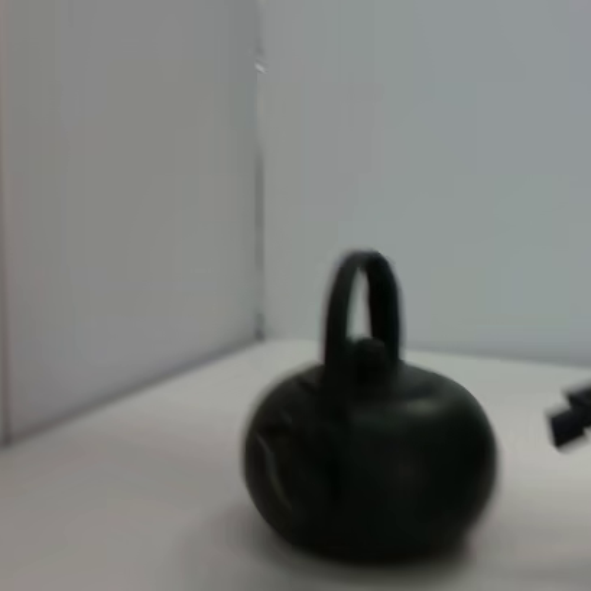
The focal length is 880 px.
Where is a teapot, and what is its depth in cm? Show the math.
Pixel: (369, 447)
Opposite edges: (292, 374), (491, 491)
Size in the image = √((491 - 292)² + (491 - 374)²) = 231 px
Physical size ≈ 11.3 cm
Distance from the camera = focal length × physical size / size in the image = 880 × 11.3 / 231 = 43.0 cm
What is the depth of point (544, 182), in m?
0.81
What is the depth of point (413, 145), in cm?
86.8
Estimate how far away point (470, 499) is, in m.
0.43
